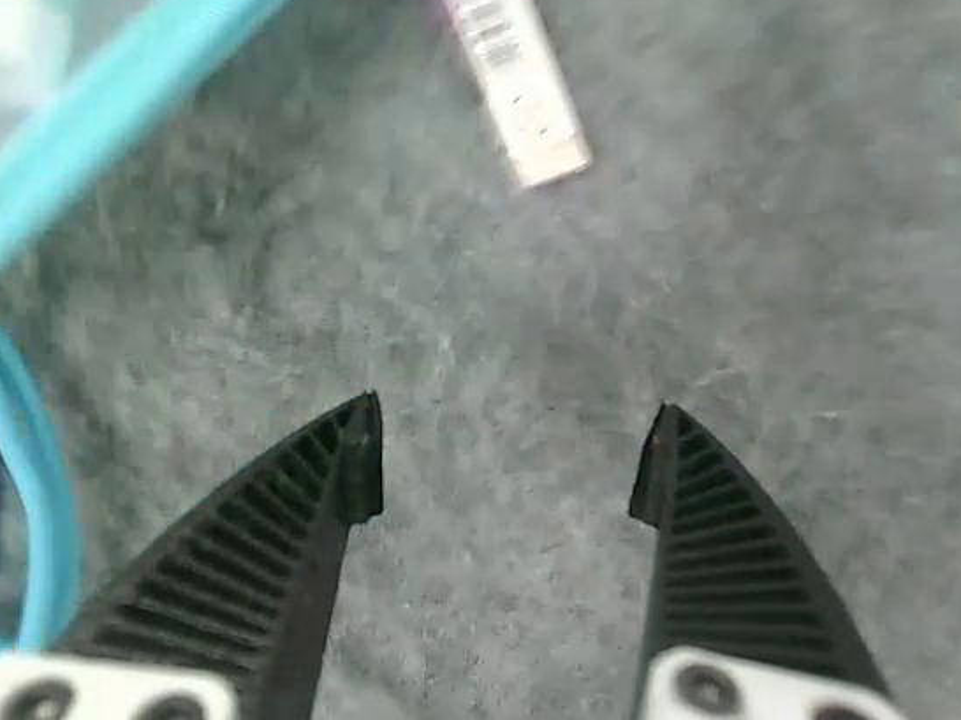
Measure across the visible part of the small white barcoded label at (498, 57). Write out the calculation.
Real size ≈ 2.0 cm
Opposite edges: (470, 69), (547, 38)
Apparent size = √((547 − 470)² + (69 − 38)²) = 83 px
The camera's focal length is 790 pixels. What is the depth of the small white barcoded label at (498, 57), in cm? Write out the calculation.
Distance from the camera = focal length × real size ÷ apparent size = 790 × 2.0 ÷ 83 = 19.0 cm
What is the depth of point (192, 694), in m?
0.07
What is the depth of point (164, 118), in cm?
18.9
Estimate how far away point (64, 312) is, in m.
0.19
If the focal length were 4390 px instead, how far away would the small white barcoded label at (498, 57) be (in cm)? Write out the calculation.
Distance from the camera = focal length × real size ÷ apparent size = 4390 × 2.0 ÷ 83 = 105.8 cm
